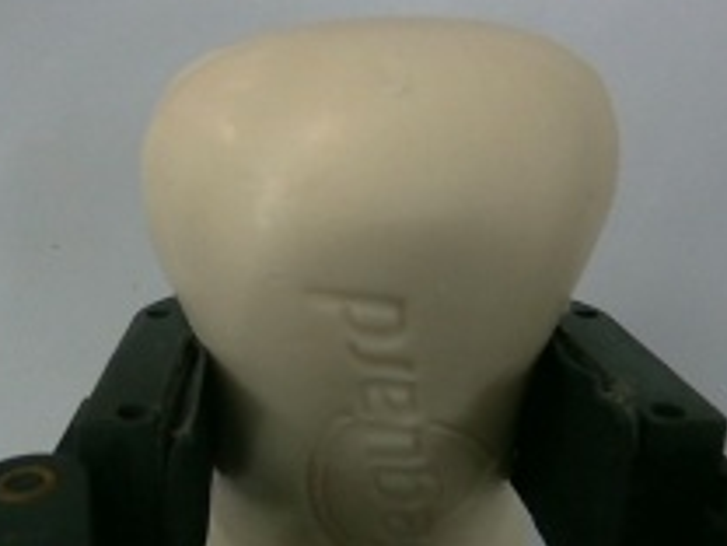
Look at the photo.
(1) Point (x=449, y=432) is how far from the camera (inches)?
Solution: 3.4in
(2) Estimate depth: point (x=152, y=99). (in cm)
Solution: 13.9cm
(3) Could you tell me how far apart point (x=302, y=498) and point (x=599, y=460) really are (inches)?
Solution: 1.3in
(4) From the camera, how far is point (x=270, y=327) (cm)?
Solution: 7.9cm
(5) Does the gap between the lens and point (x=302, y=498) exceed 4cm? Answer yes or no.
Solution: Yes
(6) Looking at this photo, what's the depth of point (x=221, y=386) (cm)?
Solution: 8.8cm
